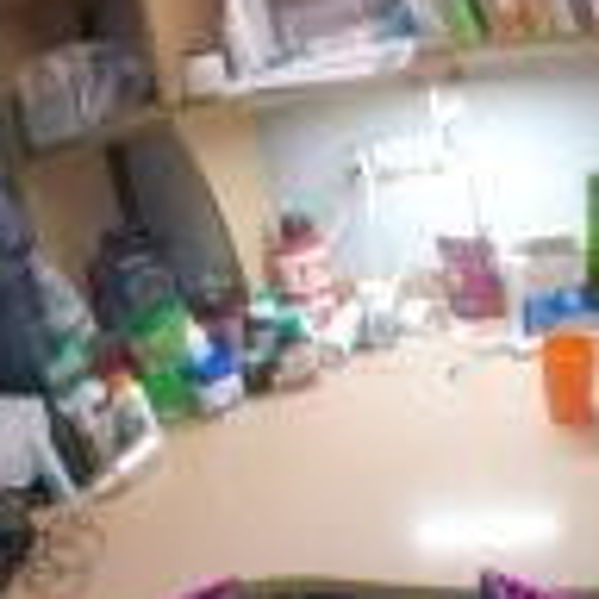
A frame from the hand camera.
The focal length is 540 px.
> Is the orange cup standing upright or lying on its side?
Standing upright
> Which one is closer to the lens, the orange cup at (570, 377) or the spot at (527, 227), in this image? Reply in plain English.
Out of the orange cup at (570, 377) and the spot at (527, 227), closest to the camera is the orange cup at (570, 377).
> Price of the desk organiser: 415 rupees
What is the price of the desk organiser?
The desk organiser costs 415 rupees.
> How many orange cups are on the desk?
Just one
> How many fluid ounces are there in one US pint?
There are 16 US fluid ounces in one US pint.
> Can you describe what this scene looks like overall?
A light wooden desk stands against a pale wall, with a mostly clear surface in front and a crowd of bottles and containers along the left and back. Shelves above hold books, papers and a bag-like bundle, and white cables hang from a socket strip on the wall. A bright patch of light reflects off the desktop.
